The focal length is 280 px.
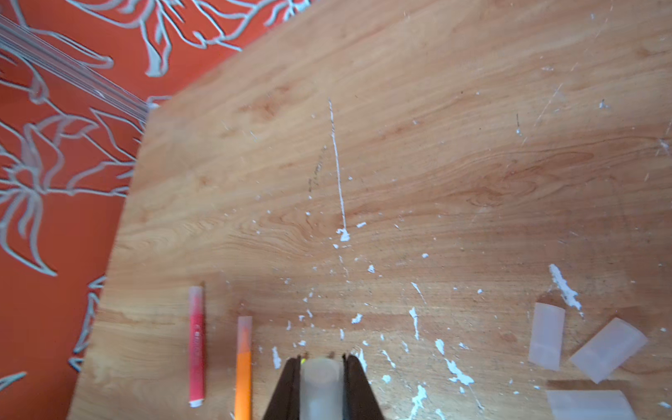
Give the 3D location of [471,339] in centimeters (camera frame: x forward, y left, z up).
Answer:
(21.0, -9.9, -8.9)

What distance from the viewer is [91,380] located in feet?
1.518

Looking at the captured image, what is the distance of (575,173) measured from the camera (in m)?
0.210

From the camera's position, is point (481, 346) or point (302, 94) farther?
point (302, 94)

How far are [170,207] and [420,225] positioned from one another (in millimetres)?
447

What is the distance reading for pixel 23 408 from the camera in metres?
0.455

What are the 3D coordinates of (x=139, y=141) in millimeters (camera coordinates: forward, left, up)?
(704, 514, 166)

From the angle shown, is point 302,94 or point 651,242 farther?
point 302,94

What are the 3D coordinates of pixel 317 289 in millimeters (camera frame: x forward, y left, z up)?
(289, 21, -77)

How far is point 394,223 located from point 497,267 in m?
0.090

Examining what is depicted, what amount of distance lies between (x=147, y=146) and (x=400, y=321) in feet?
2.212

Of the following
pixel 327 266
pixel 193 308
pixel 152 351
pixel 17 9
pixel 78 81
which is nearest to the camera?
pixel 327 266

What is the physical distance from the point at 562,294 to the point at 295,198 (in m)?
0.261

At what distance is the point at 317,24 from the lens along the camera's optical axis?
0.428 metres

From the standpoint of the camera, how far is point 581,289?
18.9cm

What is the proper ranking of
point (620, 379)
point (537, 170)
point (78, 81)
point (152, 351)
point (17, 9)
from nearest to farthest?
point (620, 379) → point (537, 170) → point (152, 351) → point (17, 9) → point (78, 81)

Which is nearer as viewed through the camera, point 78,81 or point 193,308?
point 193,308

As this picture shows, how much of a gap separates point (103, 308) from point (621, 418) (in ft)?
2.326

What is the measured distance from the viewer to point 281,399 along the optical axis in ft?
0.241

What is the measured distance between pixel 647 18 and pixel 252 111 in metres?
0.433

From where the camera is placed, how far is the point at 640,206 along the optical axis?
188 millimetres

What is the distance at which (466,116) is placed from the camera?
264 mm

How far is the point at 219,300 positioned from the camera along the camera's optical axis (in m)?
0.360
